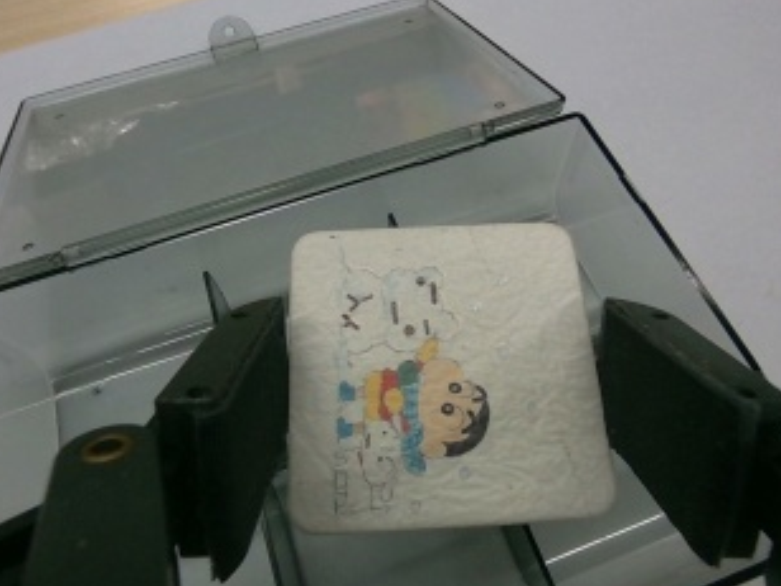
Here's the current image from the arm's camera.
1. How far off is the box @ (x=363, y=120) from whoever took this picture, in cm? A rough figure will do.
Close to 22 cm.
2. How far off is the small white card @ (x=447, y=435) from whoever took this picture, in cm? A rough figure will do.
Close to 9 cm.
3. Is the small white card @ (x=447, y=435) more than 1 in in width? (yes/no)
yes
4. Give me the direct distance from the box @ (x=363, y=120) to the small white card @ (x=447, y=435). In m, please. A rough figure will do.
That's roughly 0.16 m.
